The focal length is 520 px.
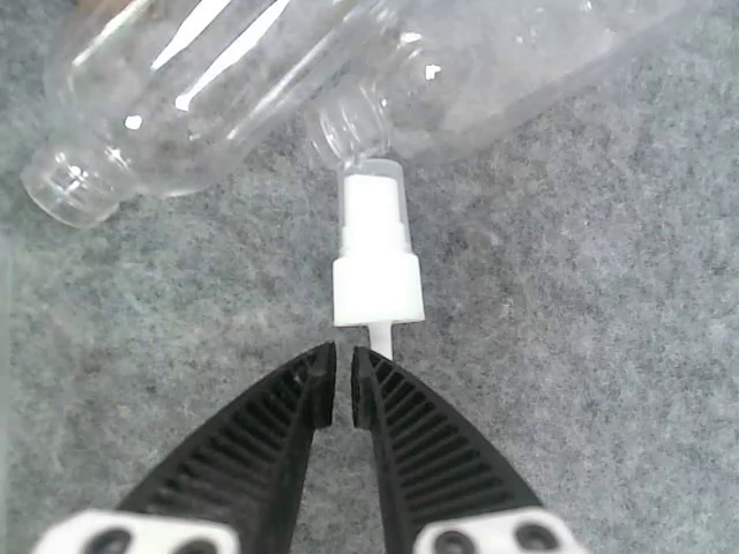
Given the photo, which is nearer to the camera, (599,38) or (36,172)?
(36,172)

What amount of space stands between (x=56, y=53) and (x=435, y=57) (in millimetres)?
106

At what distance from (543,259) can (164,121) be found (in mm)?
120

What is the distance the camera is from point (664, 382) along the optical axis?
0.179 m

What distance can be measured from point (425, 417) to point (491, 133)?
0.101 metres

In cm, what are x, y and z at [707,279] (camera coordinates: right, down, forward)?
(11.6, 0.1, 18.6)

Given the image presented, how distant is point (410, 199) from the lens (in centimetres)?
15.8

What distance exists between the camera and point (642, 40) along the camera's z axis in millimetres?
185

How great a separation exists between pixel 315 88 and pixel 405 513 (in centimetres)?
11.9

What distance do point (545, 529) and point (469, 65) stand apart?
5.43 inches

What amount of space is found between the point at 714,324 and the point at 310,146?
0.503ft

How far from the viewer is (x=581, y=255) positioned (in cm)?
17.3

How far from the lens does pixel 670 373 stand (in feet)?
0.589

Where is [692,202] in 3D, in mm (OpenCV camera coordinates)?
(111, -27, 186)

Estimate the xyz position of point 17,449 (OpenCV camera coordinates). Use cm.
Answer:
(-9.0, 4.2, 12.8)

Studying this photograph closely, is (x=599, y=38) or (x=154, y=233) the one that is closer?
(x=154, y=233)

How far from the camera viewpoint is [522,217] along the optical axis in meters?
0.168

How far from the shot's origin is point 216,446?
9.5cm

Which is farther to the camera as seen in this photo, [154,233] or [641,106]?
[641,106]

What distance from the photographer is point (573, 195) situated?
17.4 cm

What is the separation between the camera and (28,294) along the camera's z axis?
131mm
